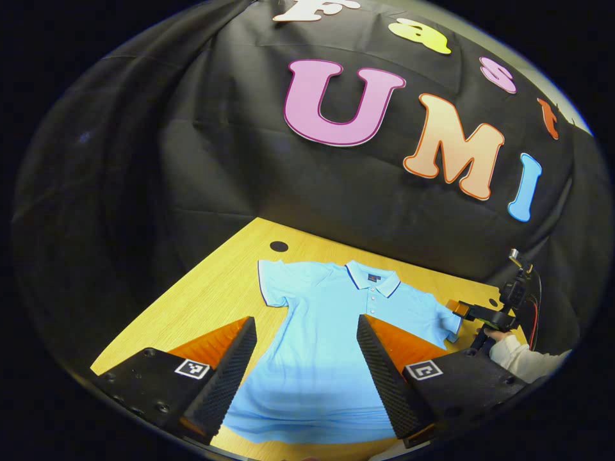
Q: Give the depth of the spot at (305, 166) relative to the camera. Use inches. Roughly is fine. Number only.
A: 22
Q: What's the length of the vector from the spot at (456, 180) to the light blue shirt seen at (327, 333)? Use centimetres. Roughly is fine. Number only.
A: 56
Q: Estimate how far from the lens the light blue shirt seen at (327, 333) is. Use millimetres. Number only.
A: 320
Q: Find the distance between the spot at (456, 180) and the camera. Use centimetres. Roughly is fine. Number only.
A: 46
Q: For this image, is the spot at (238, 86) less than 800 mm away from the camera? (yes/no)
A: Yes
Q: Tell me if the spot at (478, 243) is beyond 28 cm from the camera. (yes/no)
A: Yes
